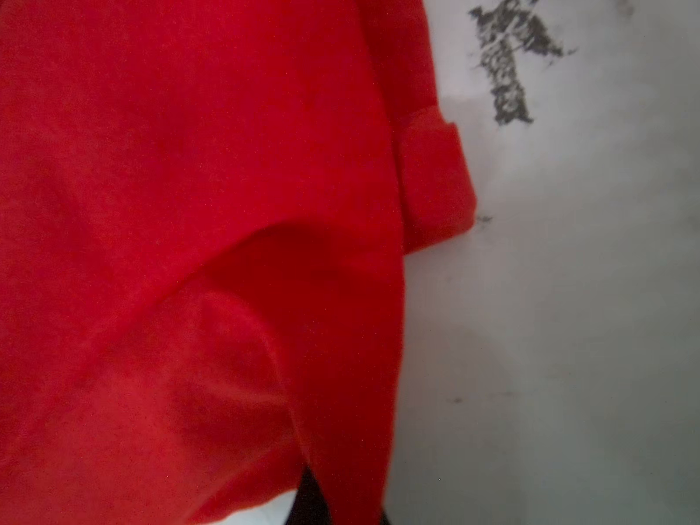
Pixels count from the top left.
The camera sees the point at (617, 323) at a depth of 8.2 centimetres.
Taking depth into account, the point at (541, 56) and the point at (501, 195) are 4.6 centimetres apart.
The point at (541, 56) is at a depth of 9.9 centimetres.
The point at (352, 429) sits 8.2 centimetres from the camera.
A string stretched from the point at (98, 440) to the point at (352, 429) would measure 7.6 centimetres.
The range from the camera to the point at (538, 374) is 8.6 centimetres.
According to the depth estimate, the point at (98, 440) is 8.4 centimetres from the camera.
